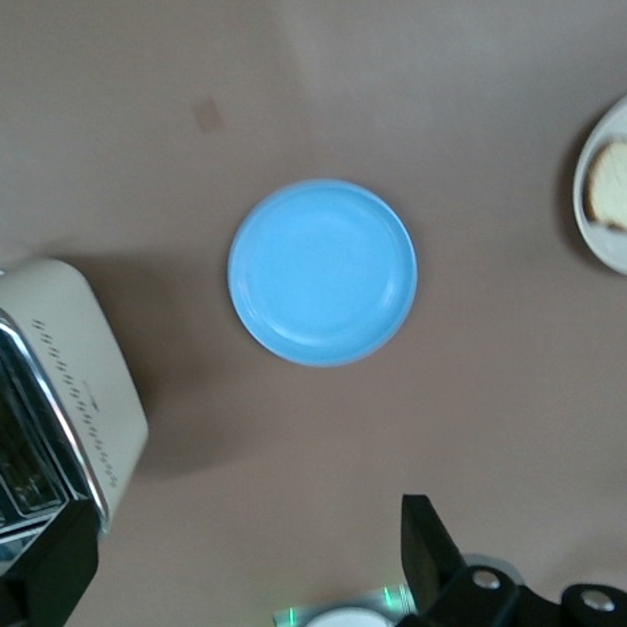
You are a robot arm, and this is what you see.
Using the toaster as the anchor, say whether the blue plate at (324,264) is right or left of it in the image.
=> right
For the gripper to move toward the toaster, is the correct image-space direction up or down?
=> up
